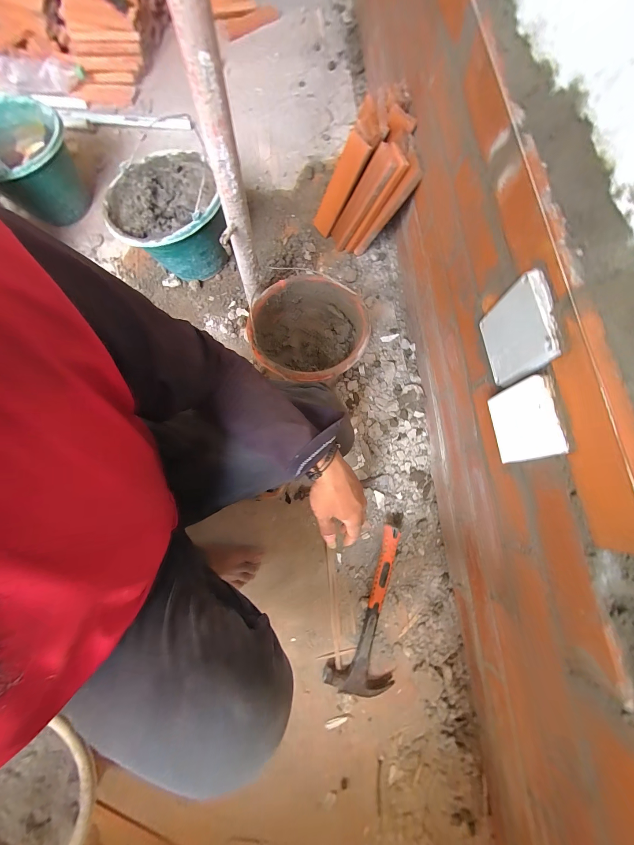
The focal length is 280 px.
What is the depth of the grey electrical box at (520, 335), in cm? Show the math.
Edges: (515, 282), (539, 371)
True size ≈ 11.7 cm
Size in the image = √((539 - 515)² + (371 - 282)²) = 92 px
Distance from the camera = focal length × true size / size in the image = 280 × 11.7 / 92 = 35.6 cm
